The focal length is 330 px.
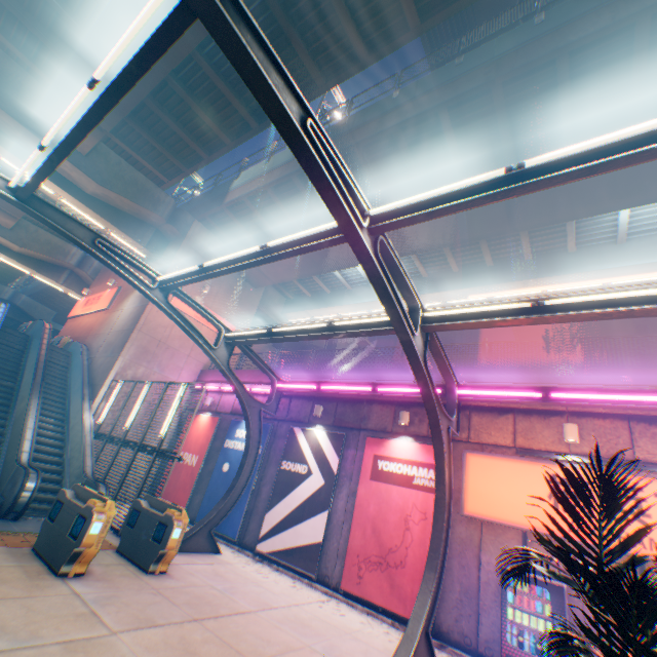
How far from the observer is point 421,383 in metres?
7.67

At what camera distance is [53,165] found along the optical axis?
243 inches

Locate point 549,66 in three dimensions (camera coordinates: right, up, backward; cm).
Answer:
(688, 815, -1021)

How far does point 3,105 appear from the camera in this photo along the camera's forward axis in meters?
13.3

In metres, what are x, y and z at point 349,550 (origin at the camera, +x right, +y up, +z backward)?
(0.63, -6.61, -9.77)

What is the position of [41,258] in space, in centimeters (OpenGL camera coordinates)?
(-2246, 551, -2572)

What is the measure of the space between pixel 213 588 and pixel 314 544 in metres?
3.65

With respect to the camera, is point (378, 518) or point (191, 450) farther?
point (191, 450)

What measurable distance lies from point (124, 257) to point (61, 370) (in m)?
11.8

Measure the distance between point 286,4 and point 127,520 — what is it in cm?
1592

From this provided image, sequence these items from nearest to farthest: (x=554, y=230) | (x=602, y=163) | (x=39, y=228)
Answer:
(x=602, y=163)
(x=554, y=230)
(x=39, y=228)

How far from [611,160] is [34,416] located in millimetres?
16686

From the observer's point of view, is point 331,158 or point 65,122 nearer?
point 331,158

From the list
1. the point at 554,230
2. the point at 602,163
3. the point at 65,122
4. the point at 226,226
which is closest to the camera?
the point at 602,163

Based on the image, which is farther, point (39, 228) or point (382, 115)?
point (39, 228)

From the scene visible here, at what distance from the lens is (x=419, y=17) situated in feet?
32.7

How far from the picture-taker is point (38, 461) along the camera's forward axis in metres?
11.7

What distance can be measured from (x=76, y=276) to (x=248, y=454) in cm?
2592

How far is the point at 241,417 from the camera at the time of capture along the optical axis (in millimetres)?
15367

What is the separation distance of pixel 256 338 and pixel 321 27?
10.2 metres

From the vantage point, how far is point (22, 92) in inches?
544

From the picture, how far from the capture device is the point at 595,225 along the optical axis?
14328 mm

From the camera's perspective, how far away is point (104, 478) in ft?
38.2
